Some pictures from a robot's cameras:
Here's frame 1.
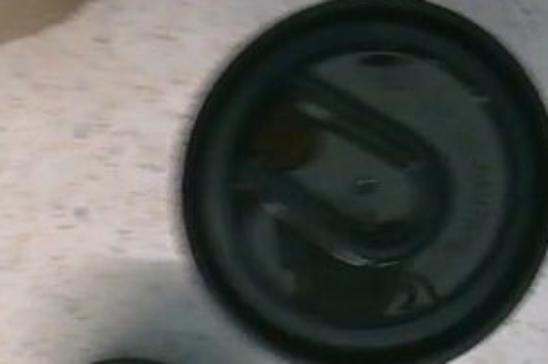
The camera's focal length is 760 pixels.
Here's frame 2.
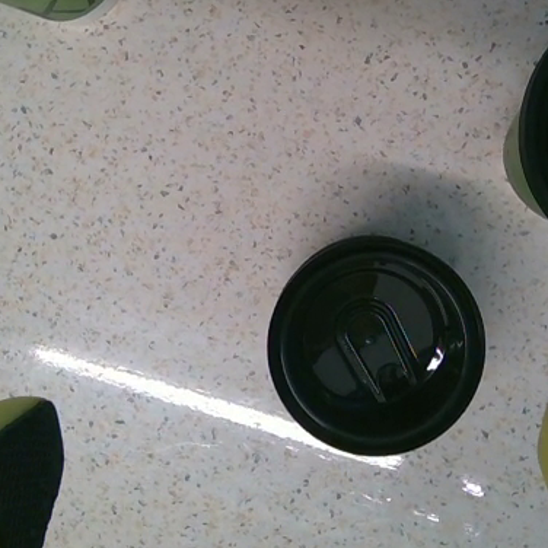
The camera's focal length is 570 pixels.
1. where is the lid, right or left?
Right
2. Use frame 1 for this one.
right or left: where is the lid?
Right
